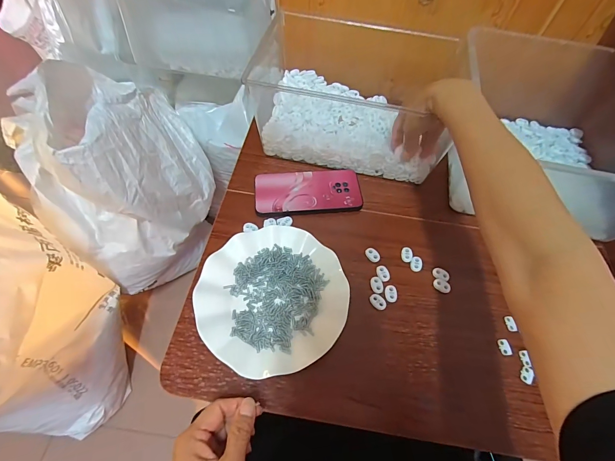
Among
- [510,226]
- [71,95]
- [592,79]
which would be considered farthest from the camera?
[71,95]

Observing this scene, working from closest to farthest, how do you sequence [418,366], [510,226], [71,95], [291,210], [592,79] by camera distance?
[510,226] → [418,366] → [291,210] → [592,79] → [71,95]

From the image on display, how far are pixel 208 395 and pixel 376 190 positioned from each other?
0.375 meters

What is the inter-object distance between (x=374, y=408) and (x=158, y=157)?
0.611 metres

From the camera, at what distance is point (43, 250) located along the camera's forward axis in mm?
519

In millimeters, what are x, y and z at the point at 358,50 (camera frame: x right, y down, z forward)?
(99, -348, 601)

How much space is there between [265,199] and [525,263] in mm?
336

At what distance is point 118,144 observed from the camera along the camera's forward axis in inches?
22.36

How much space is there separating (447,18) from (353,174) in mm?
311

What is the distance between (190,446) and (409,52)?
67.3 centimetres

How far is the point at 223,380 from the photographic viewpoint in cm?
35.5

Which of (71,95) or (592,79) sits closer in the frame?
(592,79)

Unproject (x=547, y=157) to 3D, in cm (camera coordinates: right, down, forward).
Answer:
(40.2, -12.1, 52.1)

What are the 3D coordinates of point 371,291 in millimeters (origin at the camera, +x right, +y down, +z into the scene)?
(85, 81, 415)

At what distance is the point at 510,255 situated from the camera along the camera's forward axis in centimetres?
25.7

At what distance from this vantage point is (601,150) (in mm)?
542

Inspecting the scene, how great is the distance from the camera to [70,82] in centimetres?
67.4

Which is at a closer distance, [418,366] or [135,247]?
[418,366]

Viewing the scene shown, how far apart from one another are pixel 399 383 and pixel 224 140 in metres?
0.666

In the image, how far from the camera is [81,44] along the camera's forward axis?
745mm

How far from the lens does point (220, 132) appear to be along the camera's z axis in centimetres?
80.2

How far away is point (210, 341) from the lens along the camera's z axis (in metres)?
0.355

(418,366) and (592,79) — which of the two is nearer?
(418,366)
